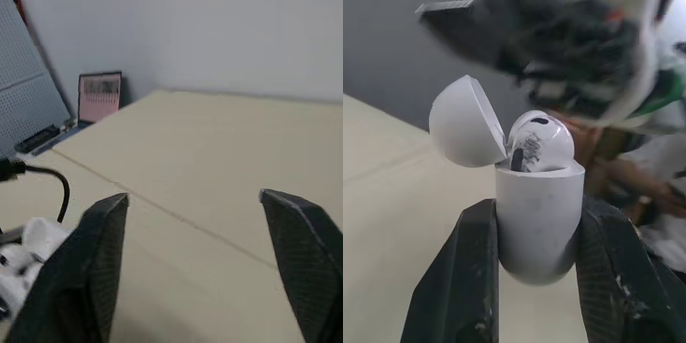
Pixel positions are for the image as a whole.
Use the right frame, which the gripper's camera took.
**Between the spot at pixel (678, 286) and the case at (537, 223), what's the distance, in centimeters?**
Just about 2.9 cm.

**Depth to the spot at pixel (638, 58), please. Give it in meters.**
0.185 m.

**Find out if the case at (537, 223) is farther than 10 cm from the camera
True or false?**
False.

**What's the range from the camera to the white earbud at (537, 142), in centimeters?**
The depth is 8.1 cm.

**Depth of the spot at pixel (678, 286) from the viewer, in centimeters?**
Roughly 6.4 cm from the viewpoint.

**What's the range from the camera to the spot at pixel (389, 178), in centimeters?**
Maybe 42.4 cm.

